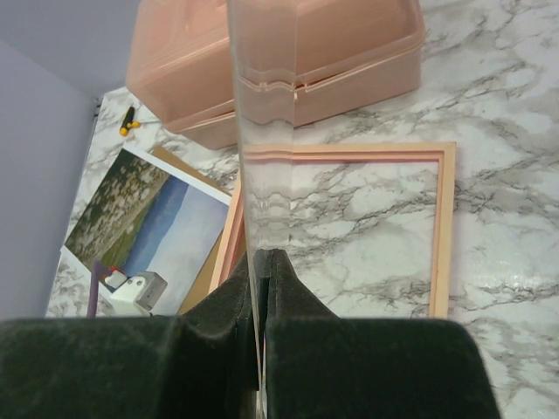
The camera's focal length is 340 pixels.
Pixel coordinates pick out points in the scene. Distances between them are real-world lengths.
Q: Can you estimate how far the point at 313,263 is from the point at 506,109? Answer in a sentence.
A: My estimate is 13.6 in.
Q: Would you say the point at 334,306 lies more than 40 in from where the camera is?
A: No
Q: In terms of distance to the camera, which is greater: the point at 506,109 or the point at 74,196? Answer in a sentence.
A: The more distant is the point at 74,196.
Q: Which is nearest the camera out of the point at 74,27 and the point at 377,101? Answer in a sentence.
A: The point at 377,101 is closest.
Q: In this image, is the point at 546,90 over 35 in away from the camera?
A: No
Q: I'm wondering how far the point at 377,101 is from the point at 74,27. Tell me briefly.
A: Best guess: 26.1 in.
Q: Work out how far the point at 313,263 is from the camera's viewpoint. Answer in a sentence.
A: It's roughly 20.5 in from the lens.
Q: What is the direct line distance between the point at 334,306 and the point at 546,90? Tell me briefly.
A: Best guess: 16.0 in.
